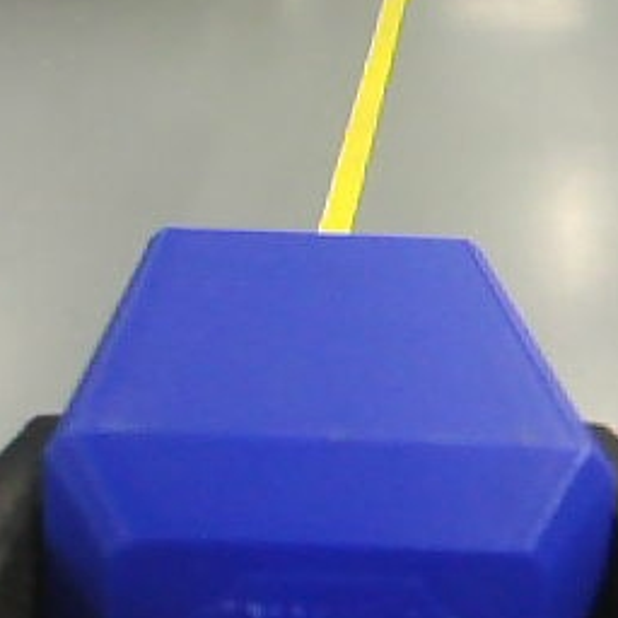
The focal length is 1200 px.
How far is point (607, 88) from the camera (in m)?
2.606
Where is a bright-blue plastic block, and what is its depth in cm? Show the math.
Location: (322, 464)
Edges: (47, 528), (609, 528)
Span in pixels = 609 − 47 = 562 px
Actual span ≈ 4.5 cm
Distance = focal length × actual span / span in pixels = 1200 × 4.5 / 562 = 9.6 cm
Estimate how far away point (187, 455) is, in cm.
9.7
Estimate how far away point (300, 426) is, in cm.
10.2
